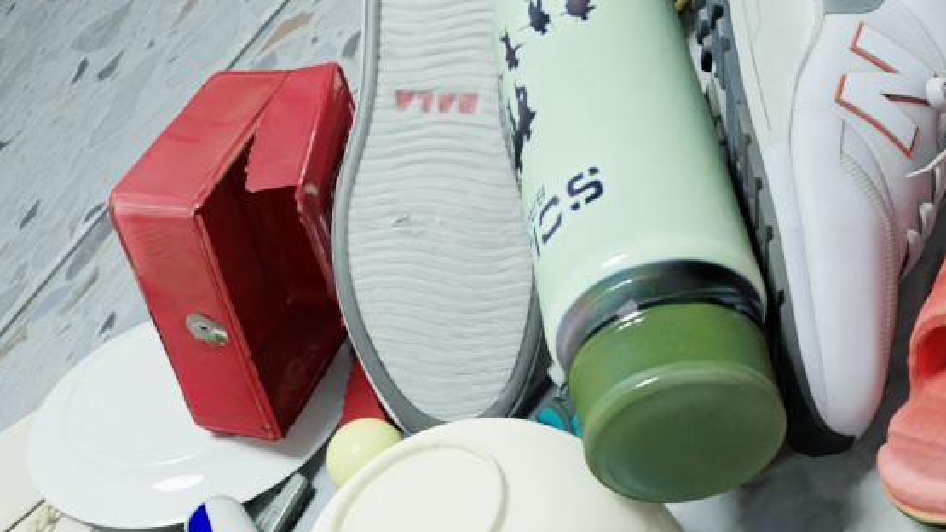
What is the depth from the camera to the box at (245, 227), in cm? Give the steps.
Edge pixels: (233, 70), (221, 434)
True size across the view ≈ 18.4 cm
Size in the image = √((233 − 221)² + (434 − 70)²) = 364 px
Focal length ≈ 1560 px
Depth = focal length × true size ÷ size in the image = 1560 × 18.4 ÷ 364 = 78.9 cm
